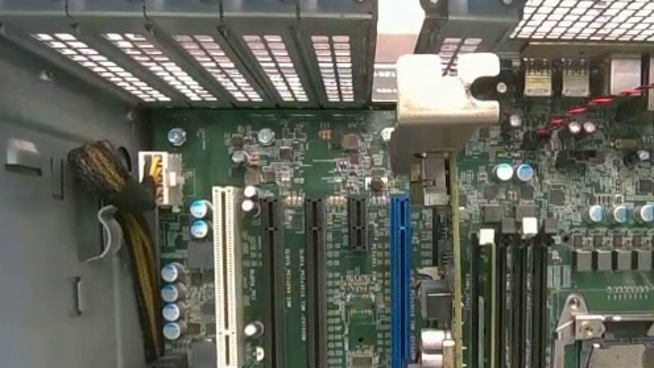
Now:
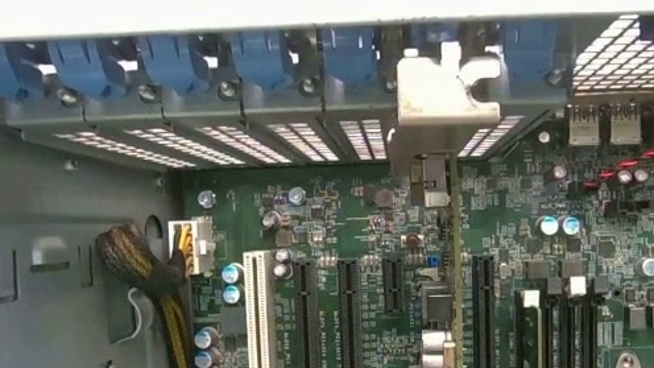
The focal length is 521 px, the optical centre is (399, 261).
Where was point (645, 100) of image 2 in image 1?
[593, 55]
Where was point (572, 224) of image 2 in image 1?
[526, 171]
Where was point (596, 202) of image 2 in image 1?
[548, 152]
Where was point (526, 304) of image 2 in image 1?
[482, 241]
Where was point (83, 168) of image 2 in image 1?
[58, 81]
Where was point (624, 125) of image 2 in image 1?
[574, 79]
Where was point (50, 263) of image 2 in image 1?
[24, 165]
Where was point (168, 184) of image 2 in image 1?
[138, 119]
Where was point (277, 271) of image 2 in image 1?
[245, 206]
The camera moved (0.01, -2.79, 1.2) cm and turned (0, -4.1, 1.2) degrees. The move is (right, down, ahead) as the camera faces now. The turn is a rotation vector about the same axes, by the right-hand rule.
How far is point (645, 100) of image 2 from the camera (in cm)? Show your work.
In image 1: (593, 55)
Lens distortion: small
Corrected for the turn = (593, 55) rotated by (0, 4.1, -1.2) degrees = (632, 44)
Disparity in y = 44 - 100 = -56 px
Pixels from centre = 44 - 261 = -217 px
Depth = (focal length · move down - pixels from centre · move ahead) / disparity = (521 · (-2.79) - (-217) · 1.2) / (-56) = (-1453.59 - (-260.4)) / (-56) = -1193.19 / (-56) = 21.3 cm
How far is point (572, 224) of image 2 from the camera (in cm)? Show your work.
In image 1: (526, 171)
Lens distortion: small
Corrected for the turn = (526, 171) rotated by (0, 4.1, -1.2) degrees = (564, 166)
Disparity in y = 166 - 224 = -58 px
Pixels from centre = 166 - 261 = -95 px
Depth = (focal length · move down - pixels from centre · move ahead) / disparity = (521 · (-2.79) - (-95) · 1.2) / (-58) = (-1453.59 - (-114)) / (-58) = -1339.59 / (-58) = 23.1 cm
